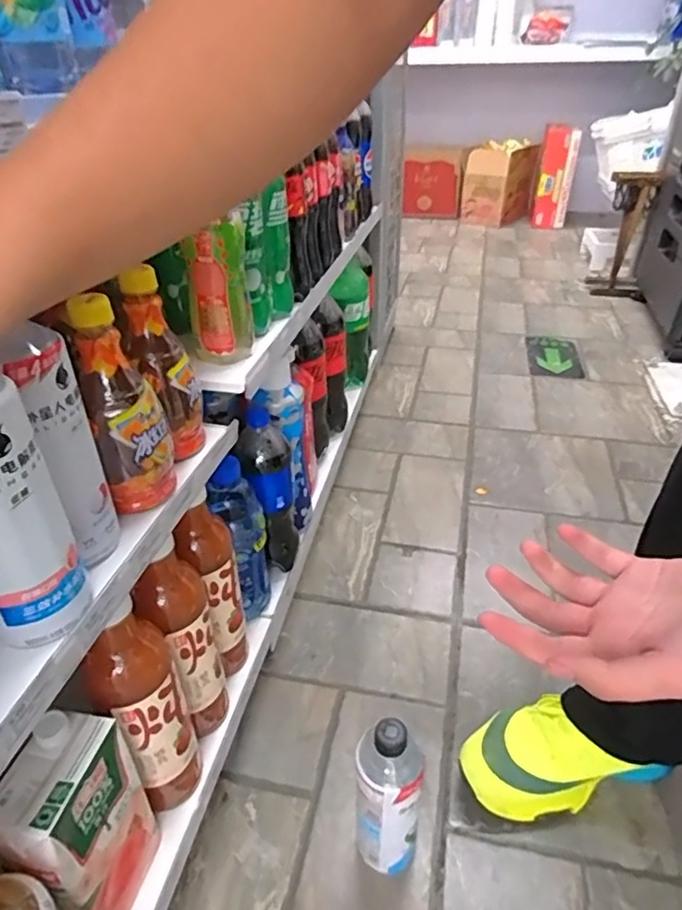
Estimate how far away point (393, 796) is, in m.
0.557
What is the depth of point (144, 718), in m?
0.510
